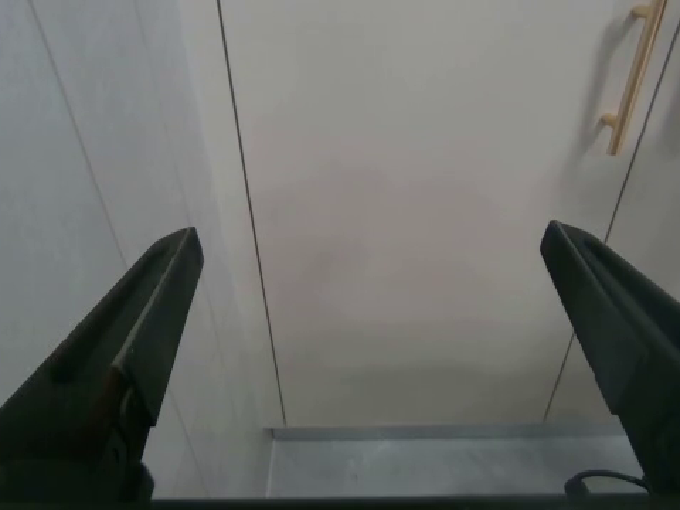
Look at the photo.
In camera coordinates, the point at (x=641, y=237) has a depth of 535 millimetres.
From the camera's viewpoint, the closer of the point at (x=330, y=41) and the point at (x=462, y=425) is the point at (x=330, y=41).
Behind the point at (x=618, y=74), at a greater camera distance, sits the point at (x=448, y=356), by 196 millimetres.
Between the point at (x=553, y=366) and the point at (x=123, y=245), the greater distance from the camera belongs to the point at (x=553, y=366).
